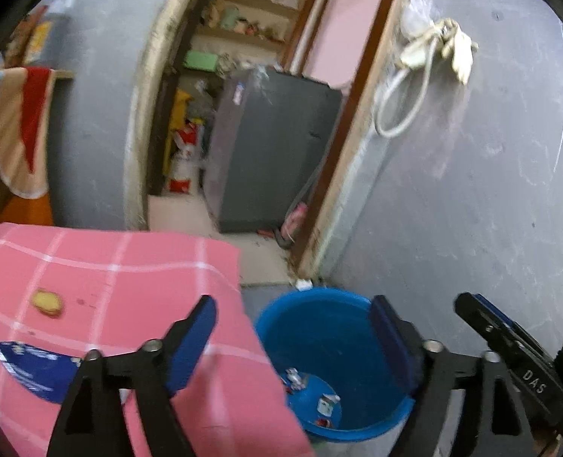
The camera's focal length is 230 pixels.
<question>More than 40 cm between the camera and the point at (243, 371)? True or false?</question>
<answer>False</answer>
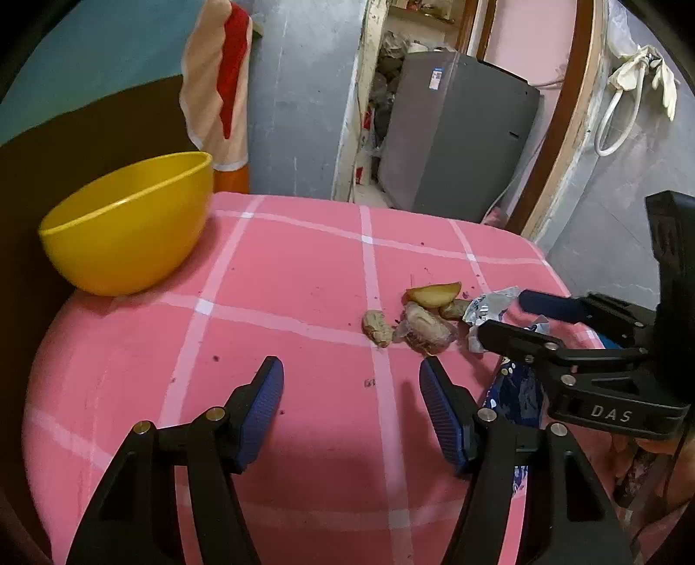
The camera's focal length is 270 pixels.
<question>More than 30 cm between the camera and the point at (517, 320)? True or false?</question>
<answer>False</answer>
